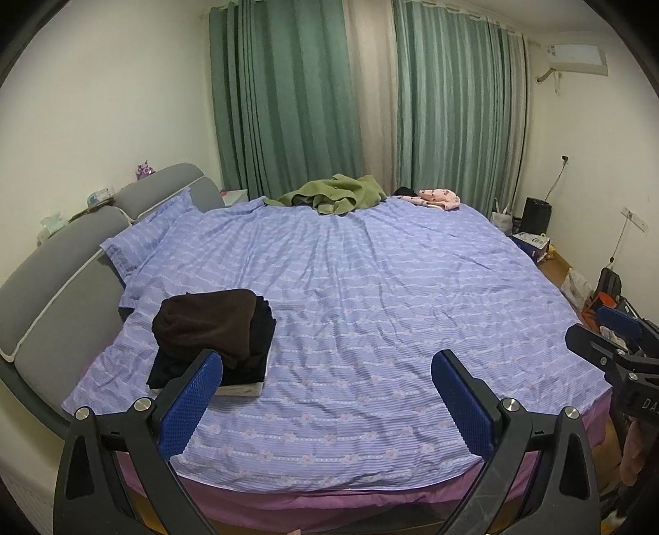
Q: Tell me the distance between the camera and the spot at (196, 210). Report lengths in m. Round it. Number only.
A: 1.2
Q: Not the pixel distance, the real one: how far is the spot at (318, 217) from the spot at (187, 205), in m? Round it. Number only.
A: 0.8
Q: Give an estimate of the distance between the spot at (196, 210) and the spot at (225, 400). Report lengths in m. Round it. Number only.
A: 1.0
